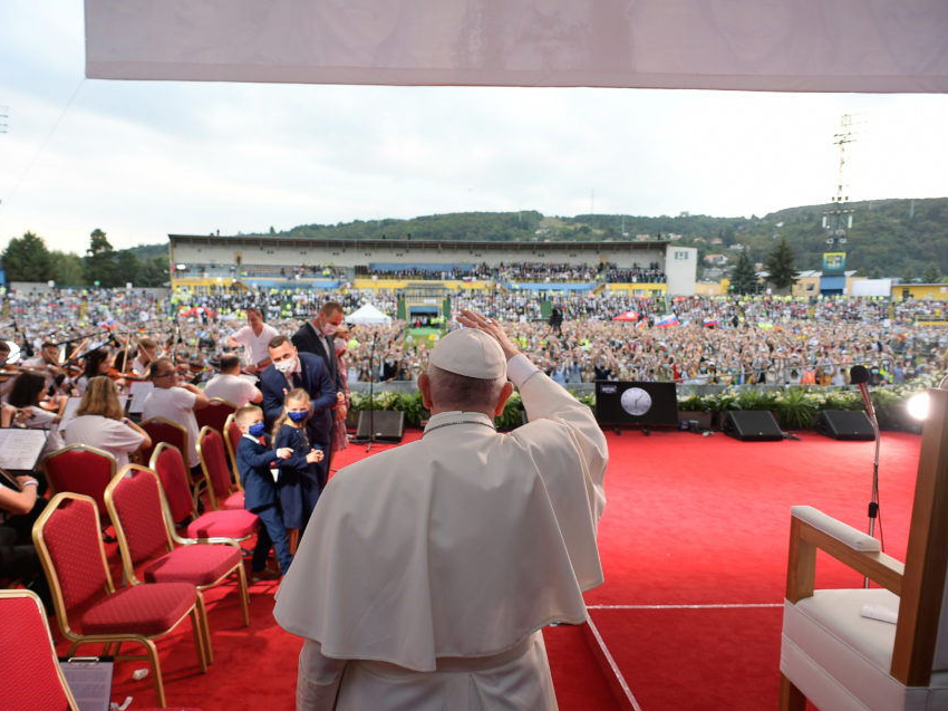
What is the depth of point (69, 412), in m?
5.152
